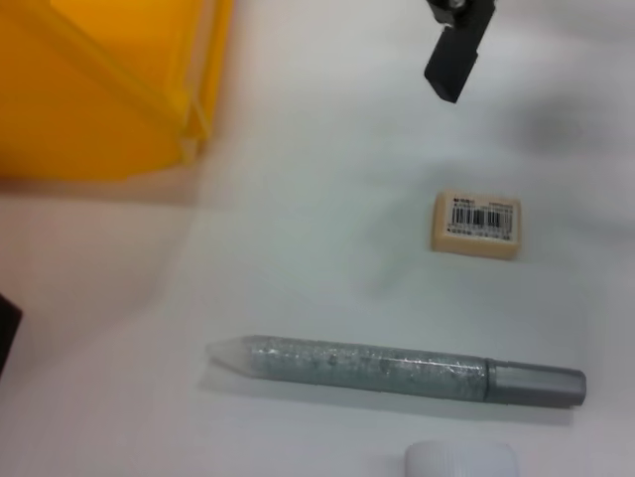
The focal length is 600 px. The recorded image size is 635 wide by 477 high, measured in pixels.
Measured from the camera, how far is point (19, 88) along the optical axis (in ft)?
0.673

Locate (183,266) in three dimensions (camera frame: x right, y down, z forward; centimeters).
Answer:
(-5.3, 1.1, 25.1)

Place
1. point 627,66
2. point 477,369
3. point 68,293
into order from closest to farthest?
point 477,369
point 68,293
point 627,66

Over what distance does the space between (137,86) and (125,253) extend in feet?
0.269

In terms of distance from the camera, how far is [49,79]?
0.650ft

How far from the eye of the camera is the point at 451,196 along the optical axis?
245 mm

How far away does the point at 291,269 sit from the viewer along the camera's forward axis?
9.75 inches

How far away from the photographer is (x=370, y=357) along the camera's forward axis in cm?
21.8

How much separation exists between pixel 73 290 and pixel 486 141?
0.188 m

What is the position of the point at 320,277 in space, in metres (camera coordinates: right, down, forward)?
(0.004, 0.015, 0.245)

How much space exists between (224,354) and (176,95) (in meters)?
0.097

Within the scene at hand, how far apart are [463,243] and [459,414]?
0.065m

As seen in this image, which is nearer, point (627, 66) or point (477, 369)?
point (477, 369)

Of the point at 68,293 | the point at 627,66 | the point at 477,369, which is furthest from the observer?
the point at 627,66

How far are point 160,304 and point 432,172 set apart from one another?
12.8 centimetres

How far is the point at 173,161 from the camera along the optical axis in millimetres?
247

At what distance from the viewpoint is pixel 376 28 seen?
30.5cm

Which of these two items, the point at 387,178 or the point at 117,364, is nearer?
the point at 117,364

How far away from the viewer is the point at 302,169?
10.61 inches

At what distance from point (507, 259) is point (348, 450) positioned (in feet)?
0.321

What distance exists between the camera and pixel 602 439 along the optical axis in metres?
0.212

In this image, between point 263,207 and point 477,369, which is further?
point 263,207

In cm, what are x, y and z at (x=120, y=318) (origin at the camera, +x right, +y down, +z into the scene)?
(-7.6, 3.1, 24.2)
